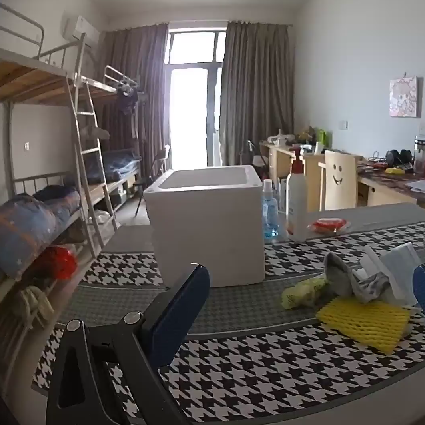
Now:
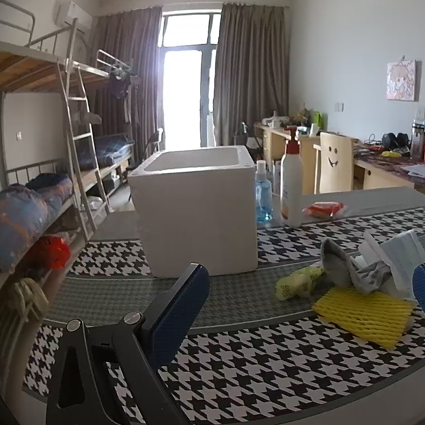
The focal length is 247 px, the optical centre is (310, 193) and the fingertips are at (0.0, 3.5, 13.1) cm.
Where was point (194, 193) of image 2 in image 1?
[202, 209]
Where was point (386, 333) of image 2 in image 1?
[385, 338]
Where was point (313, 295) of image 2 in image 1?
[316, 305]
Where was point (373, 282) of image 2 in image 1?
[373, 292]
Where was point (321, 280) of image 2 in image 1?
[324, 291]
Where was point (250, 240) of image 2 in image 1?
[258, 254]
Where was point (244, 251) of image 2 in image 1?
[252, 264]
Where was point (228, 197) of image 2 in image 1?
[236, 214]
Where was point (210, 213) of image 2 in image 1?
[219, 228]
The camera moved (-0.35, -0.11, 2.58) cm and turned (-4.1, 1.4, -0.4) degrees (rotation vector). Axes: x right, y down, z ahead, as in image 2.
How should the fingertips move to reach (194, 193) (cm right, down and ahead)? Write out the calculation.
Match in image 1: (202, 209)
Lens distortion: too large to triangulate
Depth ≈ 28.3 cm
Right of the camera ≈ -14.5 cm
Down from the camera ≈ 0.0 cm
Offset = (right, down, depth) - fingertips = (-14.5, 0.0, 28.3) - (0.0, 3.5, 13.1) = (-14.5, -3.5, 15.2) cm
If I closed now, would that point be between the fingertips? no
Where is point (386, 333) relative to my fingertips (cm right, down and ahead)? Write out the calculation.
Match in image 1: (385, 338)
Lens distortion: too large to triangulate
Depth ≈ 23.2 cm
Right of the camera ≈ 8.4 cm
Down from the camera ≈ 15.5 cm
Offset = (right, down, depth) - fingertips = (8.4, 15.5, 23.2) - (0.0, 3.5, 13.1) = (8.4, 12.0, 10.1) cm
If I closed now, would that point be between the fingertips? no
